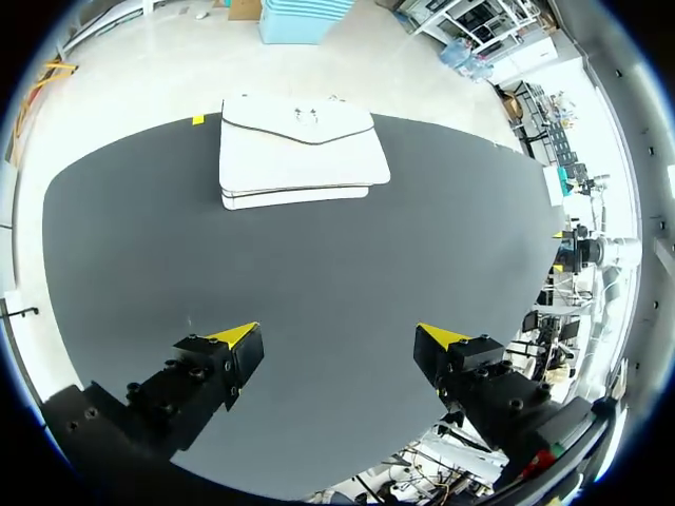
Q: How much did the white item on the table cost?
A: I can't tell its price from the photo.
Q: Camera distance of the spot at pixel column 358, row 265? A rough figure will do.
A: I'd estimate 31 centimetres.
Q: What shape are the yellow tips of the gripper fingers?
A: The yellow tips look roughly triangular.
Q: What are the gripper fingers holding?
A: Nothing, they're empty.
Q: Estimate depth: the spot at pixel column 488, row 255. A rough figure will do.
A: Its depth is about 48 centimetres.
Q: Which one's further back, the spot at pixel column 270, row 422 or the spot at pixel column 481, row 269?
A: The farther one is the spot at pixel column 481, row 269.
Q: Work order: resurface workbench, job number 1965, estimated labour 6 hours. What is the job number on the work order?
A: The job number is 1965.
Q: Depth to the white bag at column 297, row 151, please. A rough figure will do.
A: I'd estimate 21 centimetres.
